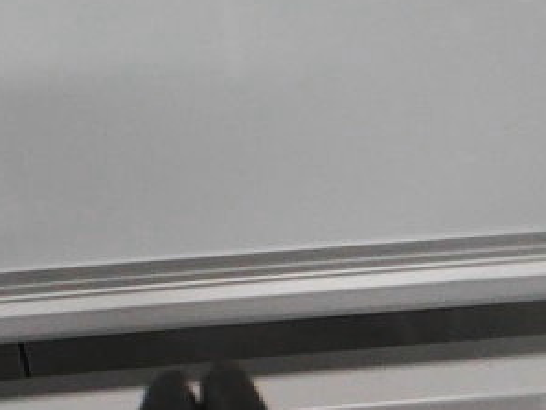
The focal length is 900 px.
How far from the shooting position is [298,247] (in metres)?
0.235

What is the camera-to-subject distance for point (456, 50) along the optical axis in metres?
0.243

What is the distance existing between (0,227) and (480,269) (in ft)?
0.408

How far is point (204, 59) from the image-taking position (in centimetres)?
22.9

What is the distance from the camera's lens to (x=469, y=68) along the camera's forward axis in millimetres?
246

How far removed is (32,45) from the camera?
0.215 meters

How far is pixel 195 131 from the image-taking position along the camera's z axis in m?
0.237

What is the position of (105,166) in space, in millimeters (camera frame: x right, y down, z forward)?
(-44, -10, 235)

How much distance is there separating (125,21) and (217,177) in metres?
0.051

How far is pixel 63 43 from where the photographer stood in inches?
8.54

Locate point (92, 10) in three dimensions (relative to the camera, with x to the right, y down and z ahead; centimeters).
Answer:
(-4.4, -4.7, 21.5)

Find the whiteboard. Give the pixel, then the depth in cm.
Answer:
(195, 10), 22.2 cm

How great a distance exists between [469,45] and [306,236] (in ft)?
0.225

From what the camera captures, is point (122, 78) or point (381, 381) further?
point (381, 381)

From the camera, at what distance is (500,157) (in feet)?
0.858

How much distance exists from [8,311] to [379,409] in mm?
108

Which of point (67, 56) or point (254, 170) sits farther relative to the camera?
point (254, 170)
